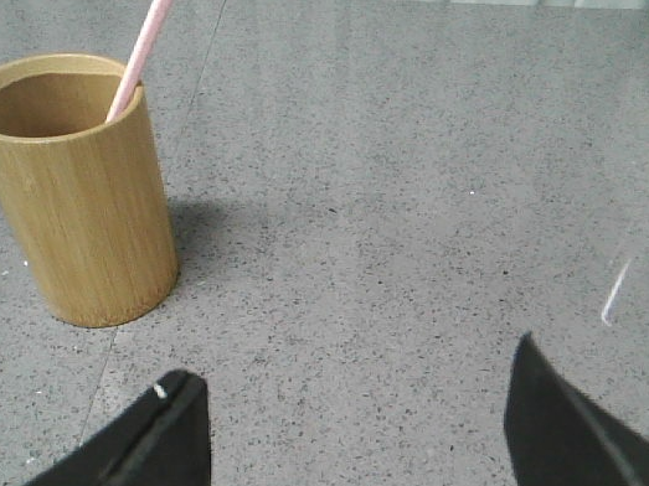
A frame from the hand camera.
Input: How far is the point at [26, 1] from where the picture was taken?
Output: About 66.9 cm.
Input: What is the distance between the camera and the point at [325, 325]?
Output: About 36.4 cm.
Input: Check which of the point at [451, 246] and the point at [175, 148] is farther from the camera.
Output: The point at [175, 148].
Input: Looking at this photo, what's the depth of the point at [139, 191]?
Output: About 31.5 cm.
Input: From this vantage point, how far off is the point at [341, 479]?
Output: About 29.8 cm.
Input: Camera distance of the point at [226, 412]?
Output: About 32.3 cm.
